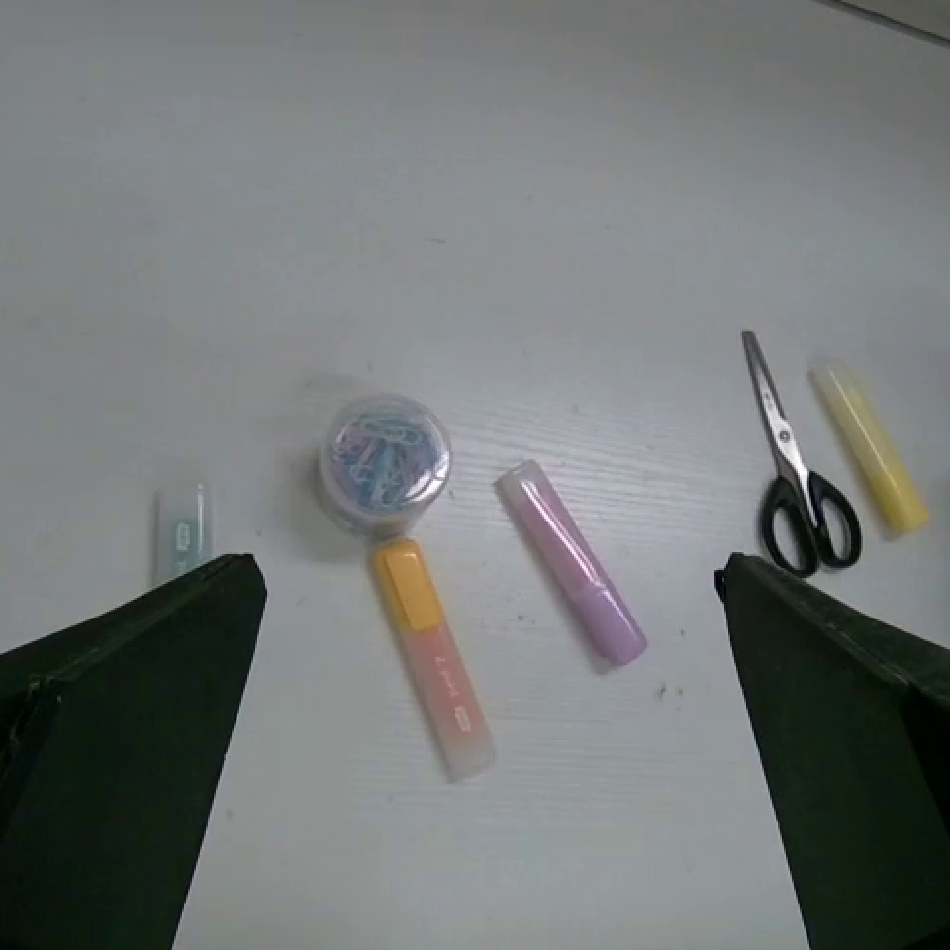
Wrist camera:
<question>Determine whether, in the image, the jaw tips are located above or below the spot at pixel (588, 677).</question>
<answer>above</answer>
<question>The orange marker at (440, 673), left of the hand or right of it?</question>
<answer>left</answer>
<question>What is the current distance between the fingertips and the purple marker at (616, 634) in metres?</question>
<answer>0.265</answer>
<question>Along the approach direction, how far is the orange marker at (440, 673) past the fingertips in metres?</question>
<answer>0.083</answer>
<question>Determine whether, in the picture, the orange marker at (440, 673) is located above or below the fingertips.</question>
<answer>below</answer>
